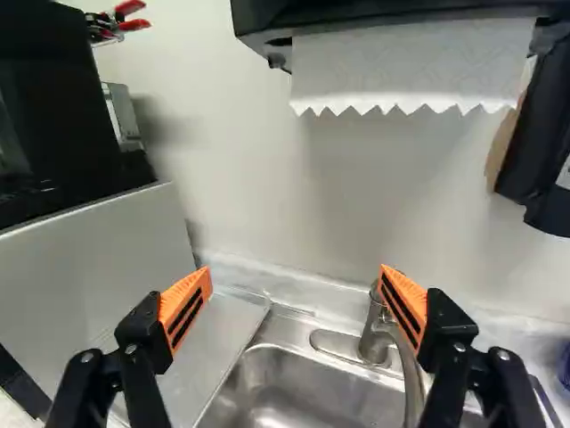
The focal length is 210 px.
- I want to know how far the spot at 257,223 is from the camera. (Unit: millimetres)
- 547 millimetres
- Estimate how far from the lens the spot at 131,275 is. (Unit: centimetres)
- 42.7 centimetres
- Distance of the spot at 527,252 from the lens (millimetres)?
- 370 millimetres
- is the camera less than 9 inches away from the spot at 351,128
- no
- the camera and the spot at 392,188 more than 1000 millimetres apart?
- no
